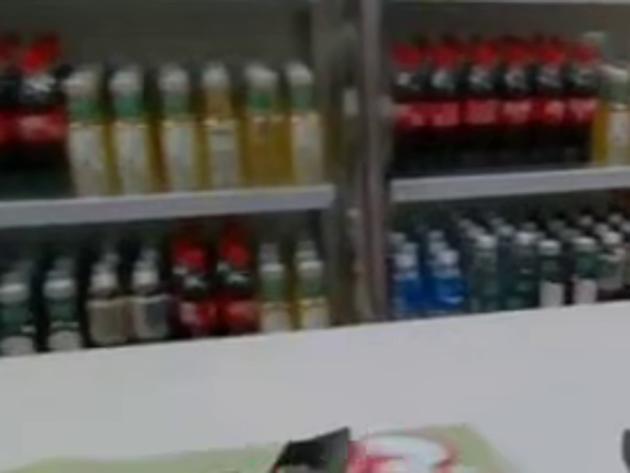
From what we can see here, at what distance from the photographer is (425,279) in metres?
1.492

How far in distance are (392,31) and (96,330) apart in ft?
2.748

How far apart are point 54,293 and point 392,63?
2.332 feet

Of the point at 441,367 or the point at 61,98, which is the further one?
the point at 61,98

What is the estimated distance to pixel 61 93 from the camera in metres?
1.341

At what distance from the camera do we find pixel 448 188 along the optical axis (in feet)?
4.600

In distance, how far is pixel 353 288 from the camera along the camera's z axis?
1.402 metres

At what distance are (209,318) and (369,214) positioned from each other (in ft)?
1.162

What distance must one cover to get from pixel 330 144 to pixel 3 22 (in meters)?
0.667

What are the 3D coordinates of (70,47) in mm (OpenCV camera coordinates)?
(-461, -362, 1583)

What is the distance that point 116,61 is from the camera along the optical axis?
1586 mm

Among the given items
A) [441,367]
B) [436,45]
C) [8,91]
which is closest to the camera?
[441,367]

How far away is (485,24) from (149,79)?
74.0 cm

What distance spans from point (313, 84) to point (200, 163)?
0.241 metres

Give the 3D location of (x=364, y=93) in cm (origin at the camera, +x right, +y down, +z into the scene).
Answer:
(8.7, -23.4, 127.6)

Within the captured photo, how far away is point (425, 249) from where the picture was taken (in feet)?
5.127

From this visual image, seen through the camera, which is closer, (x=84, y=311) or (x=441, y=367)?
(x=441, y=367)

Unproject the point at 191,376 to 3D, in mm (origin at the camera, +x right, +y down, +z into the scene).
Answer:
(-81, 95, 533)

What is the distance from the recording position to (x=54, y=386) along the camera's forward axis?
532 millimetres

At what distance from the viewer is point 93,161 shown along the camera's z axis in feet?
4.426

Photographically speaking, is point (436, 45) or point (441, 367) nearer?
point (441, 367)

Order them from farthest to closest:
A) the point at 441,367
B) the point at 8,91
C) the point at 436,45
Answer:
the point at 436,45
the point at 8,91
the point at 441,367

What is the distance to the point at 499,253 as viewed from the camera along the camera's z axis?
4.970 feet
